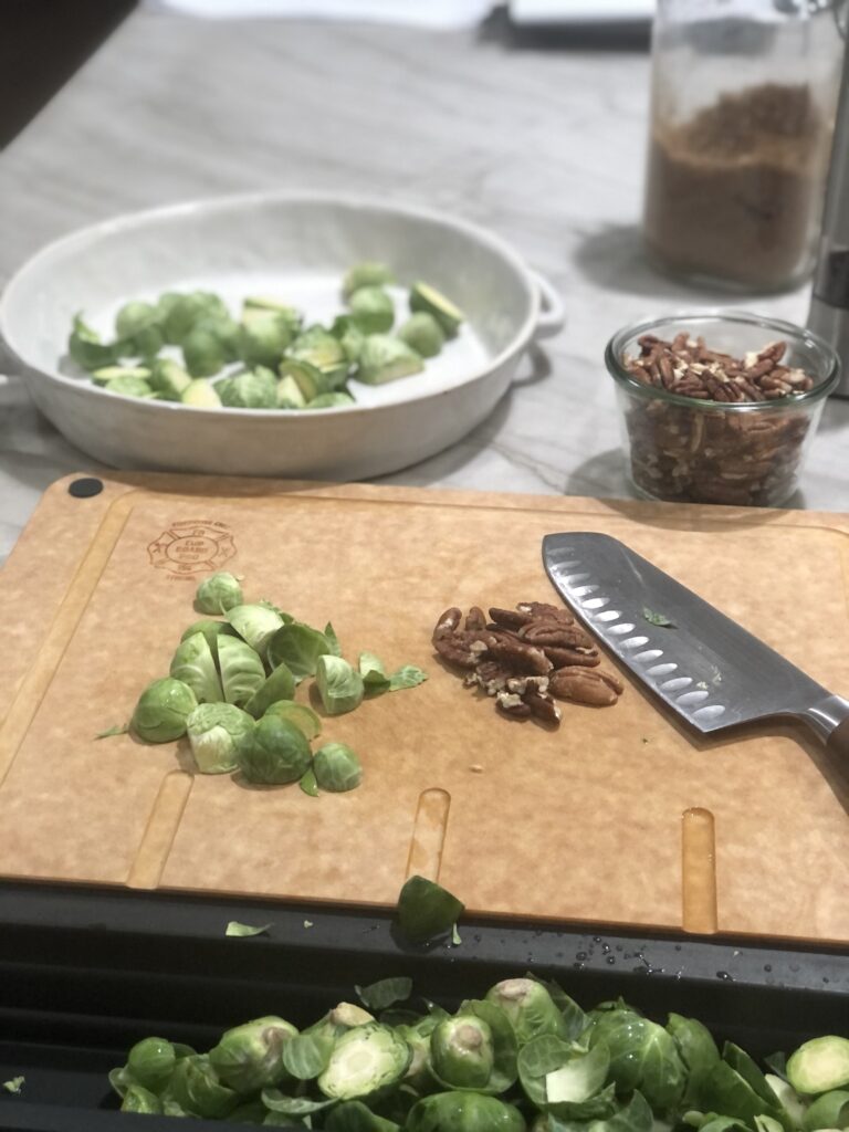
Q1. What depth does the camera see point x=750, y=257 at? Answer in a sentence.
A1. From where the picture was taken, point x=750, y=257 is about 109.8 cm away.

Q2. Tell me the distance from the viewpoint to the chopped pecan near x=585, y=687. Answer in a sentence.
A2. The chopped pecan near x=585, y=687 appears at a camera distance of 77.5 cm.

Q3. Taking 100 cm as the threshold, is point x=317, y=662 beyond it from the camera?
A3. No

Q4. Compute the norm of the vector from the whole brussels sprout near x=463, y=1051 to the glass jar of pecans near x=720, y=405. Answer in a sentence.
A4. The actual distance between the whole brussels sprout near x=463, y=1051 and the glass jar of pecans near x=720, y=405 is close to 33.1 cm.

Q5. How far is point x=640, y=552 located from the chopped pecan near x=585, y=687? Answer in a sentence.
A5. The distance of point x=640, y=552 from the chopped pecan near x=585, y=687 is about 10.8 cm.

